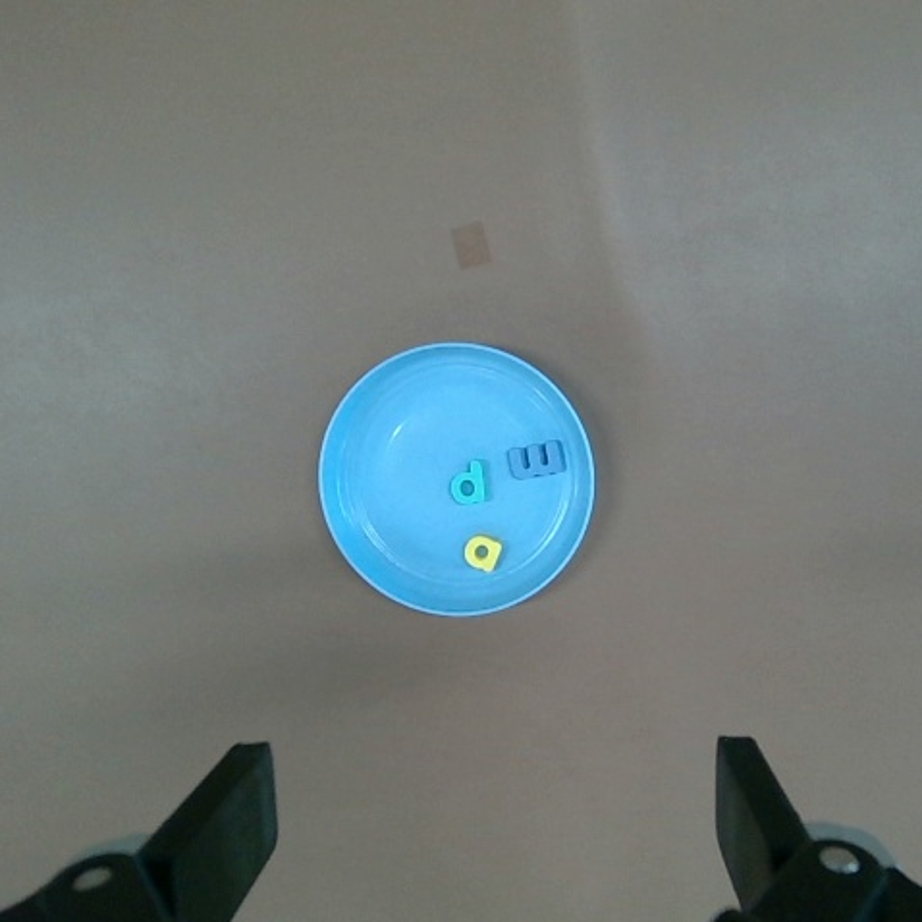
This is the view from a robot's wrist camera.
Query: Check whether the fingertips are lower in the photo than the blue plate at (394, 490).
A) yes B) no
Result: A
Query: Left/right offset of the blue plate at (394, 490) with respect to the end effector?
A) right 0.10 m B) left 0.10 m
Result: B
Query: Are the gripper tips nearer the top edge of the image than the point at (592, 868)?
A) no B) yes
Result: B
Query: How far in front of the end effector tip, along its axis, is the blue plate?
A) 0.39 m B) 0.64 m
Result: A
